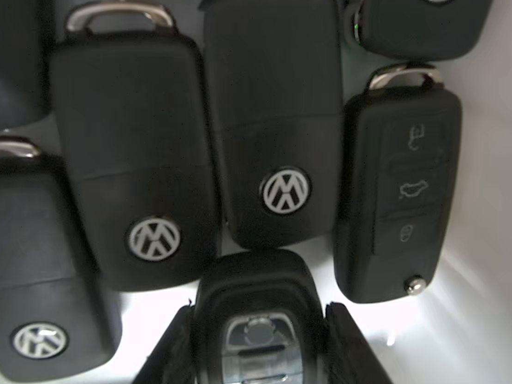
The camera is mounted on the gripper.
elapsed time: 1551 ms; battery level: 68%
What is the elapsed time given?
1551 ms

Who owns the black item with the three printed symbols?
Can't tell from the photo

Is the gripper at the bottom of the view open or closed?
Open

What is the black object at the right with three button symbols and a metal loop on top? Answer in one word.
Key

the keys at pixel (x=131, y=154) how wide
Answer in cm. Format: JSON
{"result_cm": 3.1}

